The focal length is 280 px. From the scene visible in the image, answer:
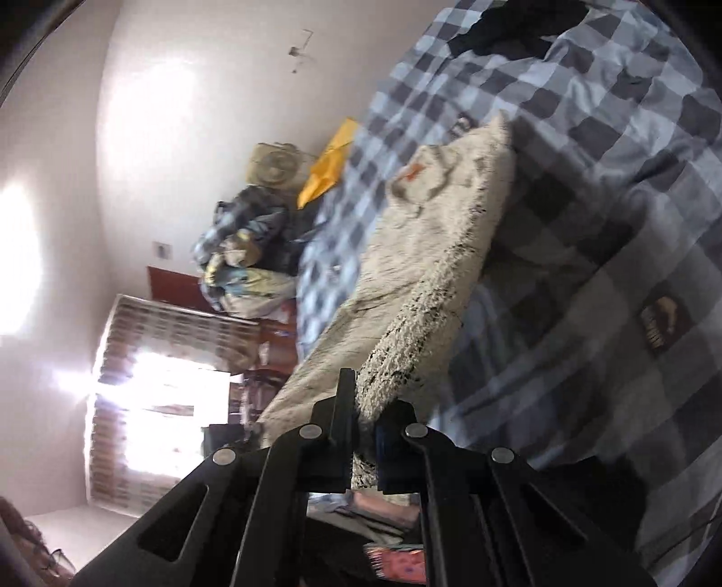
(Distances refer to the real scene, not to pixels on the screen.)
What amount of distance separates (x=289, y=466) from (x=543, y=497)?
72mm

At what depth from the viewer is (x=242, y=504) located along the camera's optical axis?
63mm

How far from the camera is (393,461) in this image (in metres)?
0.078

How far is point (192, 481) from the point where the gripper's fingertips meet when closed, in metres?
0.089

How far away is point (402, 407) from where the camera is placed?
0.330 feet

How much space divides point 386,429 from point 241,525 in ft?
0.192

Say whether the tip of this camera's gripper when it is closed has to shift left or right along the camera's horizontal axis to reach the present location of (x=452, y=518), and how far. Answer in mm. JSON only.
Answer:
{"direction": "right", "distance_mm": 20}

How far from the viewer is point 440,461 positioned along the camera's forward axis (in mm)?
69

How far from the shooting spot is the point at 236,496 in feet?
0.203

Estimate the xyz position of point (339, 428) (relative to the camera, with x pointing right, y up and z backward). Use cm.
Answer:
(-0.8, -4.0, -8.9)

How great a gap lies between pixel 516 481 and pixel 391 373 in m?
0.062

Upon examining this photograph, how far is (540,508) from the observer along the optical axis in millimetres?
50

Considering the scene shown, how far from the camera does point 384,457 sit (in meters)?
0.079

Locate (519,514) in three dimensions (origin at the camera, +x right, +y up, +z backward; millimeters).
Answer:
(39, -51, -47)

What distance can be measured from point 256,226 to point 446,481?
1.739 metres

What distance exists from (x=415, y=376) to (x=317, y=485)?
0.054 m

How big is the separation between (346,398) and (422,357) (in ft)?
0.112

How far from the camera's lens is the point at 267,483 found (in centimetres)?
6.0

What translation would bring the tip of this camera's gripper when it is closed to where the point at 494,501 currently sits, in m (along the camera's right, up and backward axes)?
(0.037, -0.018, 0.070)

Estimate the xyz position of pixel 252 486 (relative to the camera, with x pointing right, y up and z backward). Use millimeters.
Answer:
(-36, -56, -71)

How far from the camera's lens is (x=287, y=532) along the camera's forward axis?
0.152ft
